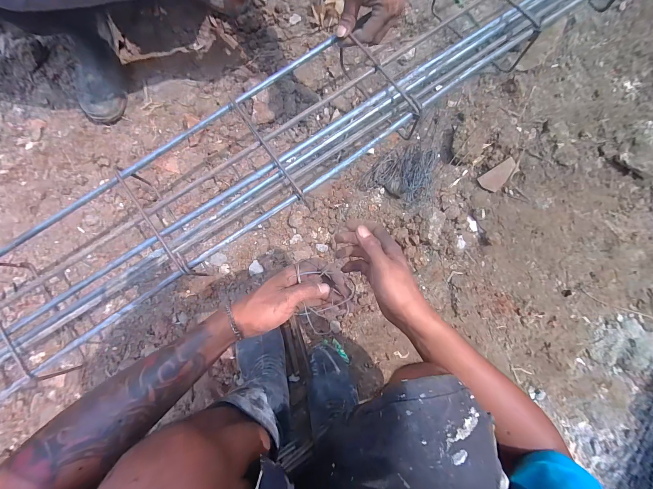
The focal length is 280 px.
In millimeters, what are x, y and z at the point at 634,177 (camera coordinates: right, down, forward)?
(725, -159, 649)

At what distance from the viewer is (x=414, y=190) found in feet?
2.047

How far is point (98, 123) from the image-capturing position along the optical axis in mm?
635

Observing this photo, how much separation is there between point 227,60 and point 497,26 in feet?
1.866

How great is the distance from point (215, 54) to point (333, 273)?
2.145 ft

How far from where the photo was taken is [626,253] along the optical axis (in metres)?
0.630

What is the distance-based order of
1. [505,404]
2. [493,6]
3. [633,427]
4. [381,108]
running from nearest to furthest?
1. [505,404]
2. [381,108]
3. [633,427]
4. [493,6]

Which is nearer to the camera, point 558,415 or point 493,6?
point 558,415

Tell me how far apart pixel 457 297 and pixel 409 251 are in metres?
0.147

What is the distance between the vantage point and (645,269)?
0.623 metres

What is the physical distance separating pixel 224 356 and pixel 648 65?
1.218m

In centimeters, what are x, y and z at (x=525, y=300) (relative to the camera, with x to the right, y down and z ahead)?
(44.0, 12.4, 61.2)

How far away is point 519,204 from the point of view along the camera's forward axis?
24.94 inches

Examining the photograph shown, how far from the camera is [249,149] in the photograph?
0.402 metres

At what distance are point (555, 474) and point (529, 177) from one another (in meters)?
0.586

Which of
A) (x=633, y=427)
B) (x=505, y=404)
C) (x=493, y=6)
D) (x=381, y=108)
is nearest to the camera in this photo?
(x=505, y=404)

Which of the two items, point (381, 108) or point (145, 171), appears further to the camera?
point (145, 171)

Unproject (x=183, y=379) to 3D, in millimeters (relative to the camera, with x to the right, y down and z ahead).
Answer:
(-138, 131, 267)

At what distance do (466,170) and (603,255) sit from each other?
354 millimetres

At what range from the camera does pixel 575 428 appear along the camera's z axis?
58.8 cm

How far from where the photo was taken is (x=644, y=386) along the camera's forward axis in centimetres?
59.9

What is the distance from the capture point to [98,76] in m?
0.588
